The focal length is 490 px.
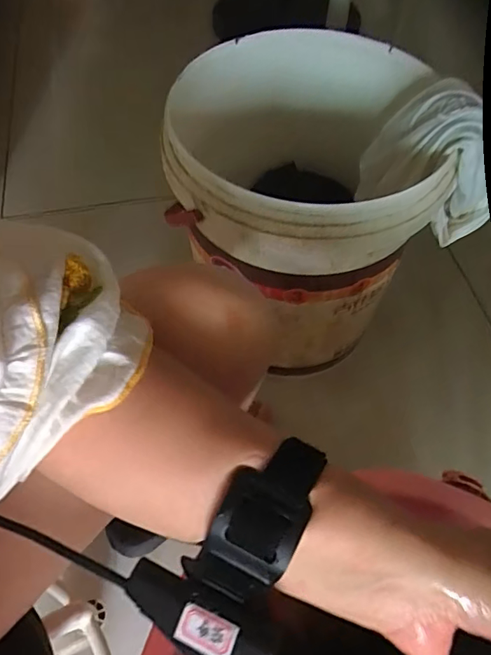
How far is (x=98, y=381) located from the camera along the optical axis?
0.22m

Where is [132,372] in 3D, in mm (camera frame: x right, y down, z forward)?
(-50, 20, 218)

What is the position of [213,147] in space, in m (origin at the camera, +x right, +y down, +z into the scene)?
(-0.042, -0.235, 0.638)

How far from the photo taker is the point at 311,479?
213mm

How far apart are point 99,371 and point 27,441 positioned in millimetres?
41

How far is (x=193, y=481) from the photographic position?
0.21m

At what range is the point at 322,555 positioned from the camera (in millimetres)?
205

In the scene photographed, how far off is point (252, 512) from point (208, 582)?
4.0 cm

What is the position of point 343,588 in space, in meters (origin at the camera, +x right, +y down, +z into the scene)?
(0.041, 0.109, 0.204)

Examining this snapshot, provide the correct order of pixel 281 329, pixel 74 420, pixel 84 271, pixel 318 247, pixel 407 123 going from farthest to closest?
1. pixel 281 329
2. pixel 407 123
3. pixel 318 247
4. pixel 84 271
5. pixel 74 420

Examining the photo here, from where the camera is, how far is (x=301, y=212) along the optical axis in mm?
430

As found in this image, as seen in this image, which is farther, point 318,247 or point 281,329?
point 281,329

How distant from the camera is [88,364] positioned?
0.21m

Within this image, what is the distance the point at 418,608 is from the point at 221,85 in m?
0.55

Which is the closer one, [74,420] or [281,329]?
[74,420]

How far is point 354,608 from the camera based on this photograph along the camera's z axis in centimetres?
20.6

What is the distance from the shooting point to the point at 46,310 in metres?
0.20

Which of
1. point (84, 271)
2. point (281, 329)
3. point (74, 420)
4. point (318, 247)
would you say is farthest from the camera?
point (281, 329)

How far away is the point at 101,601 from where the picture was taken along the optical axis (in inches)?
21.60

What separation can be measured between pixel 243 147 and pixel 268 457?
535 mm

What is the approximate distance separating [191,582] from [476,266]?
2.464 feet

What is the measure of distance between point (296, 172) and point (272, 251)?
12.01 inches

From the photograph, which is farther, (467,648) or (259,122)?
(259,122)
